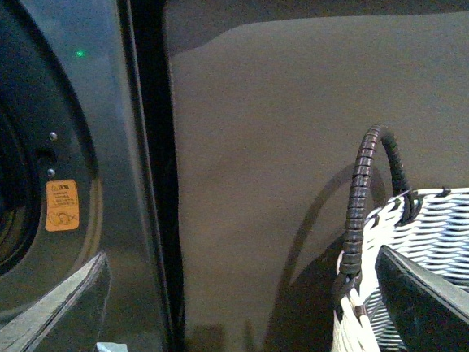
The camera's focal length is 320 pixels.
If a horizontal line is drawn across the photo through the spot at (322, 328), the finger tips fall above it.
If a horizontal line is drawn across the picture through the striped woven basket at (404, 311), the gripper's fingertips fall above it.
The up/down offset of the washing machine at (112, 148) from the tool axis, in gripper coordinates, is 5.0 centimeters down.
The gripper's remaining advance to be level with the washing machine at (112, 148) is 19.7 centimeters.
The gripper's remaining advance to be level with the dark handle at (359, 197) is 9.4 centimeters.
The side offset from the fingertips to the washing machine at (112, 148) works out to 9.7 centimeters to the left.
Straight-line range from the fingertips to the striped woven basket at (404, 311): 4.8 centimeters.
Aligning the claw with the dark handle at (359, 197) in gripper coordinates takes 8.5 centimeters to the right and 3.8 centimeters down.
